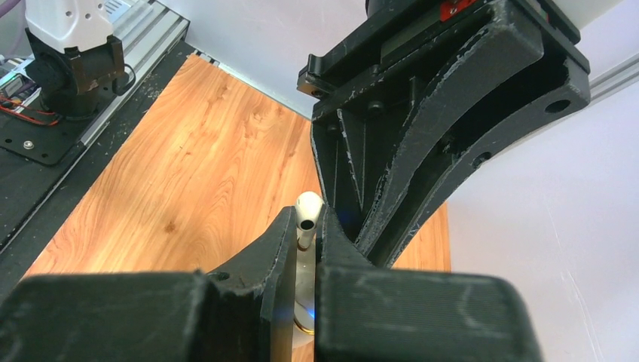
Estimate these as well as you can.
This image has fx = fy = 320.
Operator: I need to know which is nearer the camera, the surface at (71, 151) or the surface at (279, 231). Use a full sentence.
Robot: Of the surface at (279, 231) and the surface at (71, 151), the one nearer the lens is the surface at (279, 231).
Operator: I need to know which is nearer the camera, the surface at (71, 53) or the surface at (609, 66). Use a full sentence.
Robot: Of the surface at (609, 66) and the surface at (71, 53), the one nearer the lens is the surface at (71, 53).
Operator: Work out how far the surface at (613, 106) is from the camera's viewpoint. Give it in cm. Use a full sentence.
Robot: The distance from the camera to the surface at (613, 106) comes out to 59.1cm.
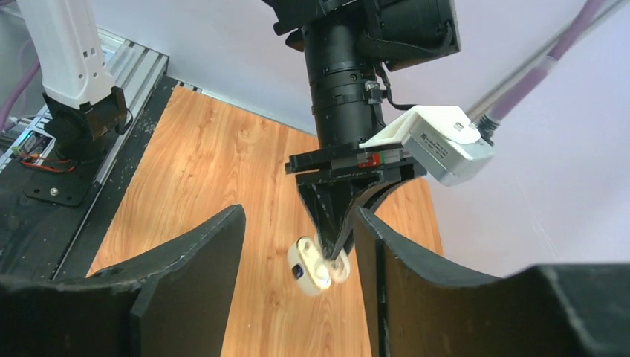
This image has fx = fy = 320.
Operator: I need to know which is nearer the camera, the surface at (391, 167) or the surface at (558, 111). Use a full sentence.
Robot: Of the surface at (558, 111) and the surface at (391, 167), the one nearer the lens is the surface at (391, 167).
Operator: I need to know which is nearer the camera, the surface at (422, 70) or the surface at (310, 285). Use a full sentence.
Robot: Of the surface at (310, 285) and the surface at (422, 70), the one nearer the lens is the surface at (310, 285).
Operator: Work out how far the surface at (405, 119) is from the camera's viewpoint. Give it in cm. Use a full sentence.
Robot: The distance from the camera to the surface at (405, 119) comes out to 19.5cm.
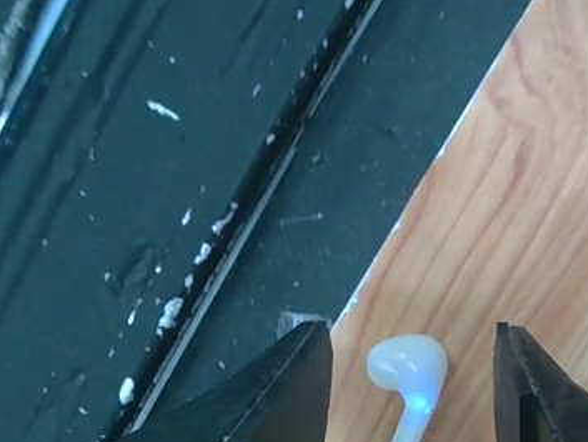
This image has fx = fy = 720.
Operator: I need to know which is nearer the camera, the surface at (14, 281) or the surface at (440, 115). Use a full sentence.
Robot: Of the surface at (440, 115) and the surface at (14, 281), the one nearer the lens is the surface at (440, 115).
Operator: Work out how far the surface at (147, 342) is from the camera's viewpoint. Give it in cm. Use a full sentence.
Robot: The distance from the camera to the surface at (147, 342) comes out to 19.0cm.
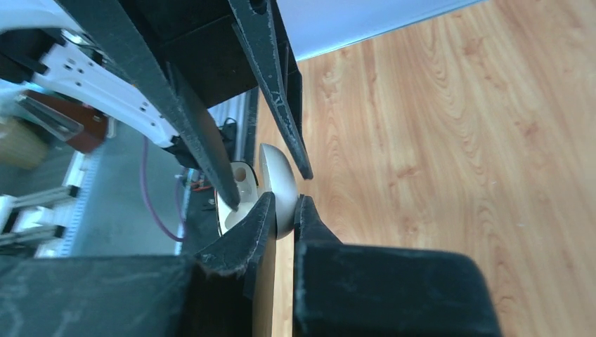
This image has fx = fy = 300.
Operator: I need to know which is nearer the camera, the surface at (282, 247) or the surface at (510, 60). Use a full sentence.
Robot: Of the surface at (510, 60) and the surface at (282, 247), the one nearer the lens is the surface at (282, 247).
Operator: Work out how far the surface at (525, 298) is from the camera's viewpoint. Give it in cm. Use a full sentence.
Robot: The distance from the camera to the surface at (525, 298) comes out to 35.8cm.
